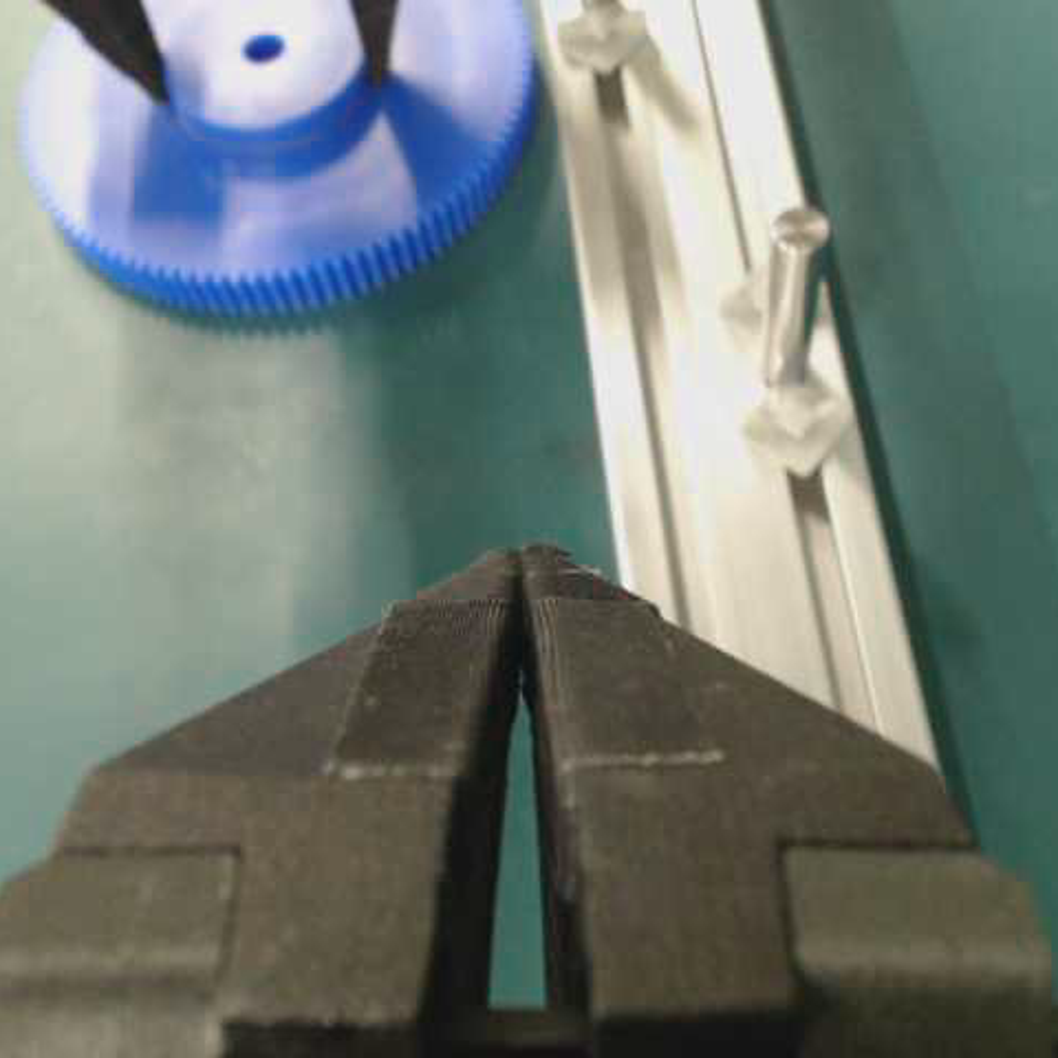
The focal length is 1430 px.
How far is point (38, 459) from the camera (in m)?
0.368
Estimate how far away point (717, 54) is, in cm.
38.6
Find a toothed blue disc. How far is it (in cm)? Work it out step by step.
Location: (289, 186)
Endpoints: (27, 158), (516, 158)
Size in the image = 516 − 27 = 489 px
Real size ≈ 13.8 cm
Depth = focal length × real size ÷ size in the image = 1430 × 13.8 ÷ 489 = 40.4 cm
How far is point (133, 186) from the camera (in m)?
0.388
